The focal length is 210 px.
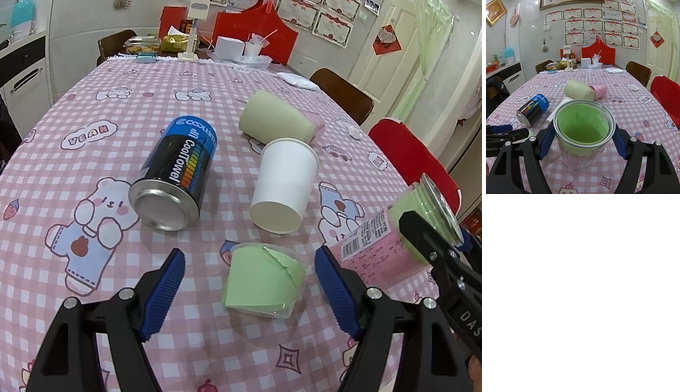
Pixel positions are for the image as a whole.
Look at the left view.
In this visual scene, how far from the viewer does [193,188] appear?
16.5cm

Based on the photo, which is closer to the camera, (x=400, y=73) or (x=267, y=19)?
(x=267, y=19)

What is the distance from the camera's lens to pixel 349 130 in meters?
0.492

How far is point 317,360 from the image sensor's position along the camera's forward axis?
13.8 centimetres

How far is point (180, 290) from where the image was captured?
160mm

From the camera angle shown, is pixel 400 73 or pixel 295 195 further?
pixel 400 73

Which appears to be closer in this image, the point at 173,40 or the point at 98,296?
the point at 98,296

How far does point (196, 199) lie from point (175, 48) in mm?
756

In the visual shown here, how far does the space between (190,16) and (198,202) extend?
66.5 cm

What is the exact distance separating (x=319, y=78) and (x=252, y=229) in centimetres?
101.3

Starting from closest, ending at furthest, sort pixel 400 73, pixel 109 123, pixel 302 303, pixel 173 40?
pixel 302 303, pixel 109 123, pixel 173 40, pixel 400 73

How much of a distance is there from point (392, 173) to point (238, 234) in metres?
0.444

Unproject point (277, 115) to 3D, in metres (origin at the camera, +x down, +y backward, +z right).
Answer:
(-0.114, -0.283, 0.051)

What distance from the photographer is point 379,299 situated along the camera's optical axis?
0.209 ft

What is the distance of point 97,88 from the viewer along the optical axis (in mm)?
348

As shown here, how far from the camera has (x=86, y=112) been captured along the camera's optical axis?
285 mm

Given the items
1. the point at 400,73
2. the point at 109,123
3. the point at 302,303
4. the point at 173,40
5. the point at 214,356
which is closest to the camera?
the point at 214,356

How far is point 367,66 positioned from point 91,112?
2.472 meters

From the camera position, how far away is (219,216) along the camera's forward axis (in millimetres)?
221

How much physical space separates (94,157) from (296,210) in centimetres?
25.2

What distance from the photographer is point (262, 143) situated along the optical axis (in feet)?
1.065

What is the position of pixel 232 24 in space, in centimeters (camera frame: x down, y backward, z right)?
(-80.4, -75.8, -4.9)

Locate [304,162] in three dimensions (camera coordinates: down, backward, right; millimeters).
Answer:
(-35, -217, 67)
